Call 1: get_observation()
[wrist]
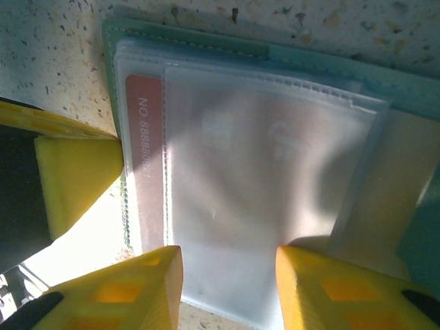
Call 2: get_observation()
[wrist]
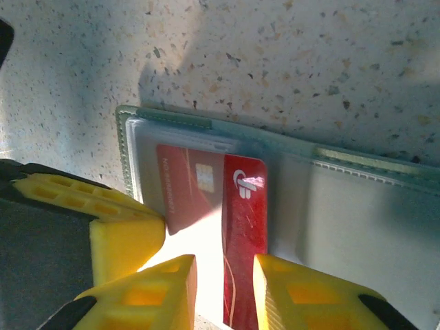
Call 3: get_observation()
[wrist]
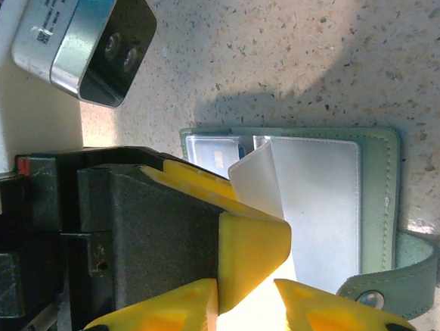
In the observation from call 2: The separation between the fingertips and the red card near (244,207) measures 0.022 m.
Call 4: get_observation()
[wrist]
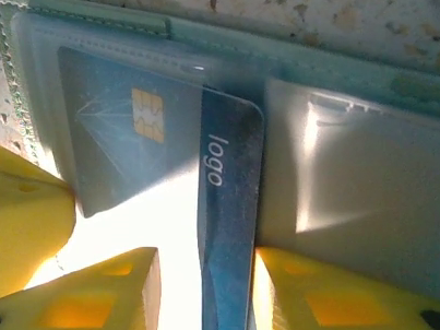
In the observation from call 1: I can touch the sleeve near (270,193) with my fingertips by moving 0.011 m to the right, 0.025 m up and 0.000 m forward.
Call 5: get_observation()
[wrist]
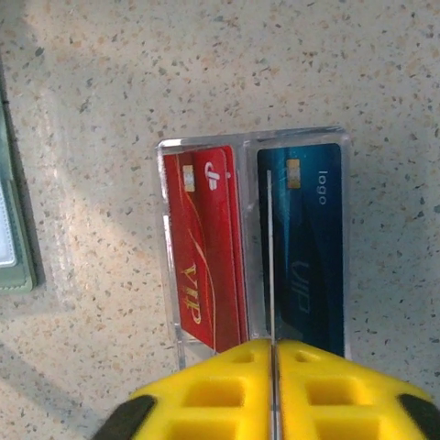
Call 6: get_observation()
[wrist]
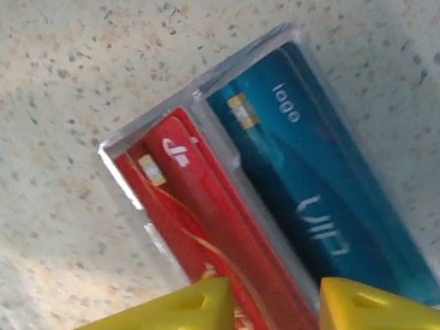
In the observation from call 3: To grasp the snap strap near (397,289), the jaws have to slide right.
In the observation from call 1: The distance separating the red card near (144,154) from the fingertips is 0.043 m.
